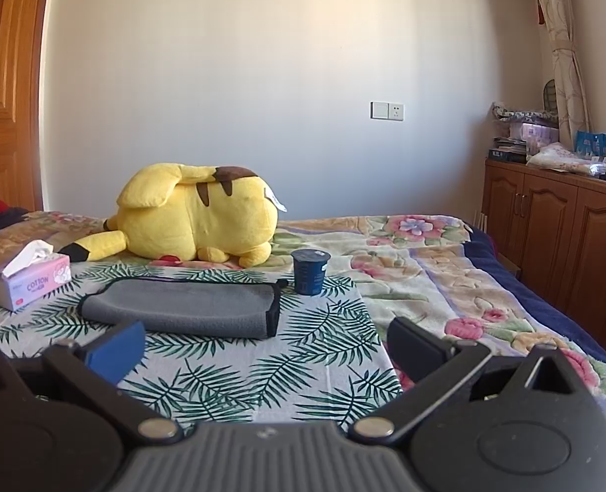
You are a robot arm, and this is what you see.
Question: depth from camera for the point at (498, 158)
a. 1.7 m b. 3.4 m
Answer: a

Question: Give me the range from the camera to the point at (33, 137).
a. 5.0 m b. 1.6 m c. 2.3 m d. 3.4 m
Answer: b

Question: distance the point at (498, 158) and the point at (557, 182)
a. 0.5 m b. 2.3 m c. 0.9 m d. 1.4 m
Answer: a

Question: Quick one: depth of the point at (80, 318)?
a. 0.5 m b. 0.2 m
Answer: a

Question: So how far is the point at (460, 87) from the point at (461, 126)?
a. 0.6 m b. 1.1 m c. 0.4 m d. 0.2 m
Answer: d

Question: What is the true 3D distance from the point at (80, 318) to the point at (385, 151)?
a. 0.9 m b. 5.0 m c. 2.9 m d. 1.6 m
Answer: d

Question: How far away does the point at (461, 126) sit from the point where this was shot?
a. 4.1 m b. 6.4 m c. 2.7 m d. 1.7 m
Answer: d

